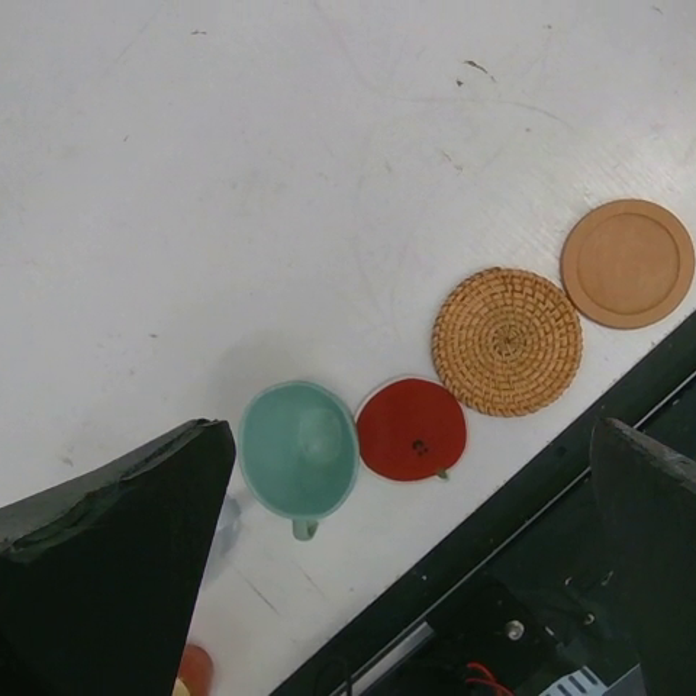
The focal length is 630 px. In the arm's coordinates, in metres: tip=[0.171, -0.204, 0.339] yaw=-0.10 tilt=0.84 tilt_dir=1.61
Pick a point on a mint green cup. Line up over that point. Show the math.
Mint green cup: pixel (295, 431)
Going straight down, the gripper lands at: (477, 363)
Gap right in the image ~ -0.138 m
Gap up in the image ~ -0.054 m
Image right, in the arm's axes = (cos(yaw), sin(yaw)) = (cos(-0.10), sin(-0.10)) = (0.995, -0.100)
Image up, in the arm's axes = (-sin(yaw), cos(yaw)) = (0.100, 0.995)
Move = gap right * image right + gap up * image up = -0.138 * (0.995, -0.100) + (-0.054) * (0.100, 0.995) = (-0.143, -0.040) m
Goal = tip + move = (0.171, -0.204) + (-0.143, -0.040) = (0.028, -0.244) m
Length of the move = sqrt((-0.143)**2 + (-0.040)**2) = 0.148 m
Lined up before moving (within 0.02 m)? 0.148 >= 0.02, so no
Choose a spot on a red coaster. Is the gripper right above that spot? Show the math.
Red coaster: pixel (411, 416)
Going straight down, the gripper lands at: (477, 363)
Gap right in the image ~ -0.050 m
Gap up in the image ~ -0.041 m
Image right, in the arm's axes = (cos(yaw), sin(yaw)) = (cos(-0.10), sin(-0.10)) = (0.995, -0.100)
Image up, in the arm's axes = (-sin(yaw), cos(yaw)) = (0.100, 0.995)
Move = gap right * image right + gap up * image up = -0.050 * (0.995, -0.100) + (-0.041) * (0.100, 0.995) = (-0.054, -0.036) m
Goal = tip + move = (0.171, -0.204) + (-0.054, -0.036) = (0.117, -0.240) m
Length of the move = sqrt((-0.054)**2 + (-0.036)**2) = 0.065 m
Lined up (within 0.02 m)? 0.065 >= 0.02, so no
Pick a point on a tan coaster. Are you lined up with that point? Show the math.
Tan coaster: pixel (509, 340)
Going straight down, the gripper lands at: (477, 363)
Gap right in the image ~ 0.022 m
Gap up in the image ~ 0.016 m
Image right, in the arm's axes = (cos(yaw), sin(yaw)) = (cos(-0.10), sin(-0.10)) = (0.995, -0.100)
Image up, in the arm's axes = (-sin(yaw), cos(yaw)) = (0.100, 0.995)
Move = gap right * image right + gap up * image up = 0.022 * (0.995, -0.100) + 0.016 * (0.100, 0.995) = (0.023, 0.014) m
Goal = tip + move = (0.171, -0.204) + (0.023, 0.014) = (0.194, -0.190) m
Length of the move = sqrt(0.023**2 + 0.014**2) = 0.027 m
Lined up (within 0.02 m)? 0.027 >= 0.02, so no
